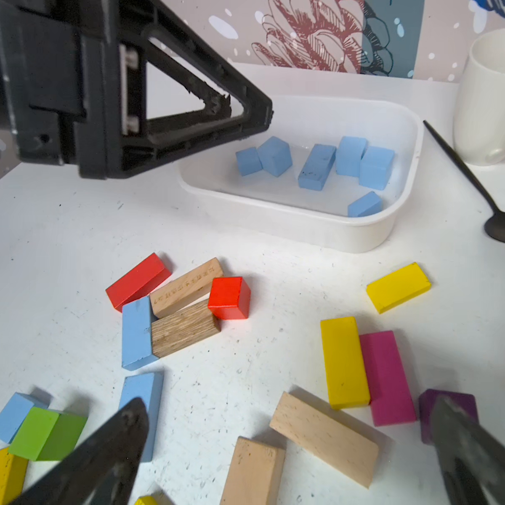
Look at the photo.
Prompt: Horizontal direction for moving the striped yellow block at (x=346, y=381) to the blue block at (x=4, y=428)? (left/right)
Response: Left

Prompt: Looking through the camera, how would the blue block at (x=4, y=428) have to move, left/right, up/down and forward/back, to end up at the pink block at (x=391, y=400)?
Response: 0.314 m right, 0.041 m up, 0.037 m back

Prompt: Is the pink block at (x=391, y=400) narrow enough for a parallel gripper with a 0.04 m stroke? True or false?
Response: True

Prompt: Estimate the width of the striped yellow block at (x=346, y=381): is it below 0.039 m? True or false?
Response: True

